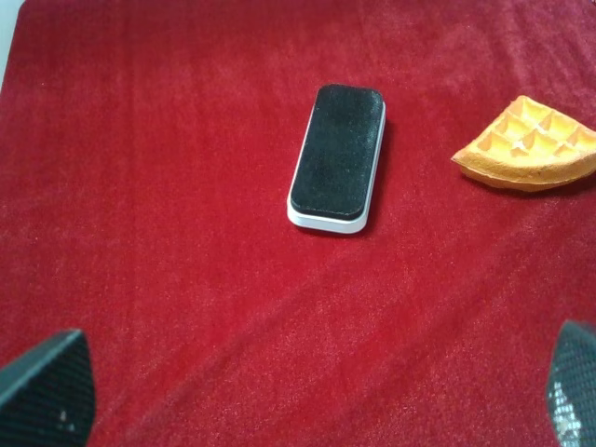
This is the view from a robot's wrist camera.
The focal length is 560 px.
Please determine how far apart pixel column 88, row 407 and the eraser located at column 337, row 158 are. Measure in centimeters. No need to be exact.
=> They're about 32 cm apart.
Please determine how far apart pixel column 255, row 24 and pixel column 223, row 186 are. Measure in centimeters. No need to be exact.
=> They're about 20 cm apart.
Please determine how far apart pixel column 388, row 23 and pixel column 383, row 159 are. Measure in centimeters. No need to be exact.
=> They're about 17 cm apart.
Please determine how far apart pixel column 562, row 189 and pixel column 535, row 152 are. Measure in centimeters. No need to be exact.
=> They're about 4 cm apart.
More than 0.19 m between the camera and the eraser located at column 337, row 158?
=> yes
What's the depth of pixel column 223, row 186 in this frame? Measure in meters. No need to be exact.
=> 0.45 m, roughly.
